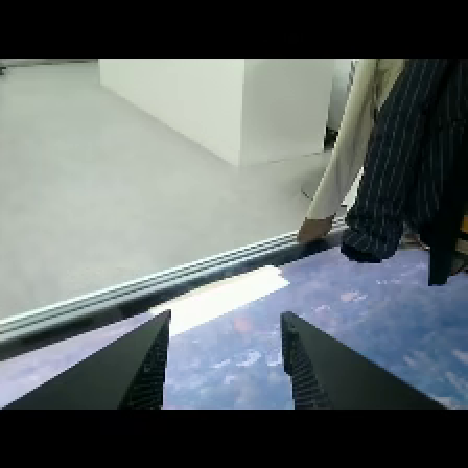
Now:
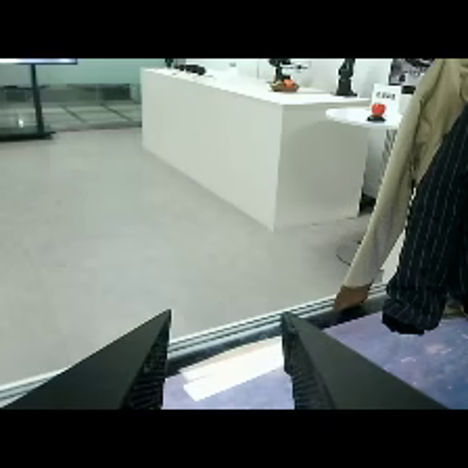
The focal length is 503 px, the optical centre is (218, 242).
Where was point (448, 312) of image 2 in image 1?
[404, 241]
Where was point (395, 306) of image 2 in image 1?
[354, 234]
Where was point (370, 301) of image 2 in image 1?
[333, 235]
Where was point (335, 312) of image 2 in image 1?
[299, 246]
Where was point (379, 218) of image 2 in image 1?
[341, 151]
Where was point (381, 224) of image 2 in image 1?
[342, 155]
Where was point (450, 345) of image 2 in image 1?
[405, 272]
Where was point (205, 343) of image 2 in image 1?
[168, 282]
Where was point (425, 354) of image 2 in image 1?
[381, 280]
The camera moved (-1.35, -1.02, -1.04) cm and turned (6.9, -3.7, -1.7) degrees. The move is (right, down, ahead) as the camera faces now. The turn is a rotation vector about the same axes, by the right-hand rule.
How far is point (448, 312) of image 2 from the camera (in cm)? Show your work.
Match in image 1: (404, 241)
Lens distortion: small
With the camera's turn undone = (404, 241) rotated by (-6.9, 3.7, 1.7) degrees = (443, 309)
Disparity in x = 443 - 448 = -5 px, too small to triangulate
Depth ~ 106.9 cm
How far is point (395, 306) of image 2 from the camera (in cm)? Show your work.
Match in image 1: (354, 234)
Lens distortion: small
With the camera's turn undone = (354, 234) rotated by (-6.9, 3.7, 1.7) degrees = (390, 300)
Disparity in y = 300 - 306 = -6 px, too small to triangulate
Depth ~ 94.8 cm
